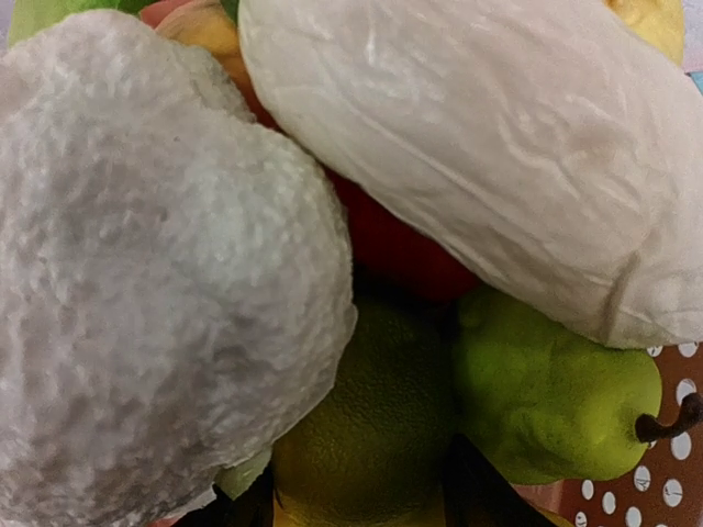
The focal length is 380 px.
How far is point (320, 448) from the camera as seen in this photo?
0.077 meters

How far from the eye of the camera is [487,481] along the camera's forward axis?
66mm

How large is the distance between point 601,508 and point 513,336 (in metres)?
0.095

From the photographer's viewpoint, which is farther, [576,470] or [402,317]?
[402,317]

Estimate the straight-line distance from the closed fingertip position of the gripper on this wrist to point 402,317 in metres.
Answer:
0.040

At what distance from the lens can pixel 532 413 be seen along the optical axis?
0.074 m

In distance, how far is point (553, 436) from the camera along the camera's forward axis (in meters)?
0.068

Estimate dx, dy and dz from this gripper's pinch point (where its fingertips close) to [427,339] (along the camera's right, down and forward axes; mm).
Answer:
(18, -32, 1)

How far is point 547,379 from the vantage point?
0.236 feet

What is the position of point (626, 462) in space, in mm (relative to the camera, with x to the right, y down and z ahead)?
(56, 41, 55)

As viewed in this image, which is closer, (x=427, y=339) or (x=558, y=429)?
(x=558, y=429)

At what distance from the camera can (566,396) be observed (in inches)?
2.60

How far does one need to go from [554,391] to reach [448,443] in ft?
0.103

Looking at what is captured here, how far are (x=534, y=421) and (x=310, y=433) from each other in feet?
0.169

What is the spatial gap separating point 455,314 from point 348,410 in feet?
0.139

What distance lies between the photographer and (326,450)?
0.253ft

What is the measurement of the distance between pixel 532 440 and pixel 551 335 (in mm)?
26

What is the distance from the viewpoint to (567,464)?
6.5 cm

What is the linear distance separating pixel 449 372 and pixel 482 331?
0.047ft

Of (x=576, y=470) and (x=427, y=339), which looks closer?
(x=576, y=470)

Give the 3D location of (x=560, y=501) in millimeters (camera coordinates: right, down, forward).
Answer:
(92, 106, 125)

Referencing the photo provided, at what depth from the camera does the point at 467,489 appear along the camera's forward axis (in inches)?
2.70

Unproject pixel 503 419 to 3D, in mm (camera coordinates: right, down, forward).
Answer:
(37, 39, 82)
